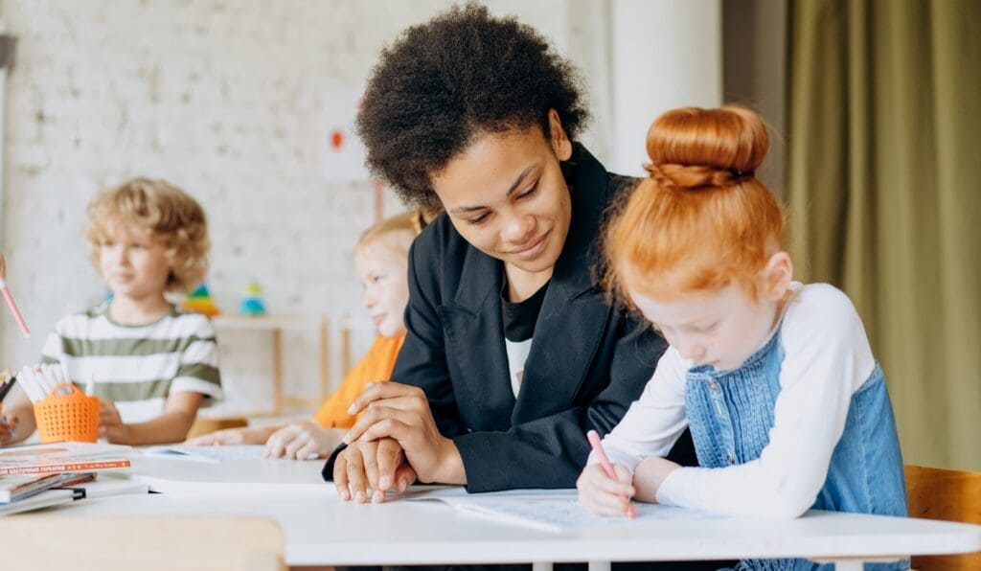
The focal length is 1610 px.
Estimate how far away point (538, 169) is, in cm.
211.4
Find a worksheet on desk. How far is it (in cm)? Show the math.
Location: (547, 508)
Edges: (403, 496), (724, 517)
Size in the image = √((724 - 403)² + (517 - 496)²) = 322 px
Real size ≈ 36.1 cm
Distance = focal length · real size / size in the image = 1610 · 36.1 / 322 = 180.5 cm
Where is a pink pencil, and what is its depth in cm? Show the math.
Location: (607, 467)
Edges: (589, 431), (634, 517)
Size in the image = √((634 - 589)² + (517 - 431)²) = 97 px
Real size ≈ 11.2 cm
Distance = focal length · real size / size in the image = 1610 · 11.2 / 97 = 185.9 cm
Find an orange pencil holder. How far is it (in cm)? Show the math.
Location: (67, 416)
Edges: (34, 414), (98, 417)
Size in the image = √((98 - 34)² + (417 - 414)²) = 64 px
Real size ≈ 10.2 cm
Distance = focal length · real size / size in the image = 1610 · 10.2 / 64 = 256.6 cm
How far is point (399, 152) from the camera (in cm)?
217.3
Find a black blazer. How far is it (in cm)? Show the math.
Location: (557, 365)
Edges: (506, 489), (577, 145)
Size in the image = √((577 - 506)² + (489 - 145)²) = 351 px
Real size ≈ 48.1 cm
Distance = focal length · real size / size in the image = 1610 · 48.1 / 351 = 220.6 cm
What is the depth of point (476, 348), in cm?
228.4
